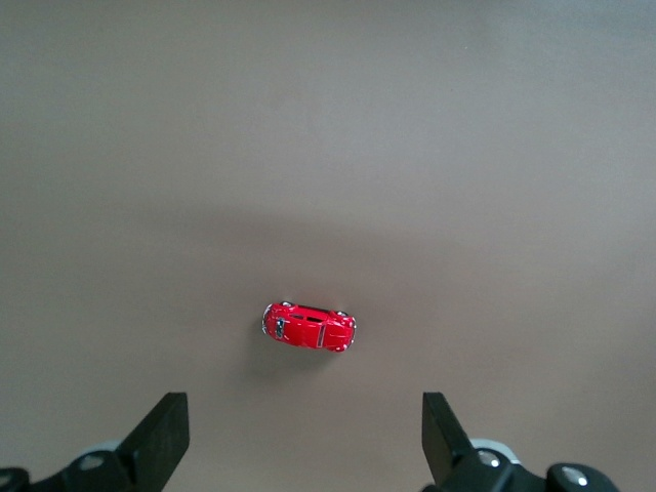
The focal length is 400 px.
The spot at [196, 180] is 0 millimetres above the floor.
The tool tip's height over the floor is 322 millimetres.
